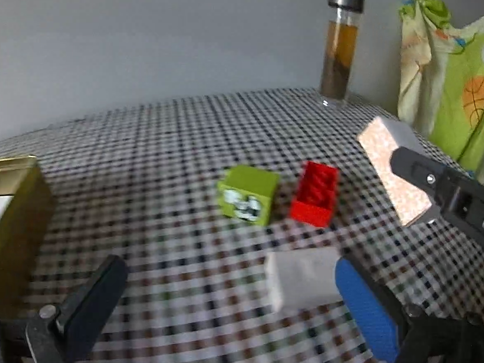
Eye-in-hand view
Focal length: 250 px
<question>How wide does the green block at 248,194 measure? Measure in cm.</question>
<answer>Something like 4.4 cm.</answer>
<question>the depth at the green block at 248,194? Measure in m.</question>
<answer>0.184 m, roughly.</answer>
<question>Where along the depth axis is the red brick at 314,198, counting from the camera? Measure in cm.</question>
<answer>Somewhere near 20.0 cm.</answer>
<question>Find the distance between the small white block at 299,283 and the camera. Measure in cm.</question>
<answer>It's roughly 13.6 cm from the lens.</answer>
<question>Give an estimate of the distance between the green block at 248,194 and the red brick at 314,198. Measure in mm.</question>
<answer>~59 mm</answer>
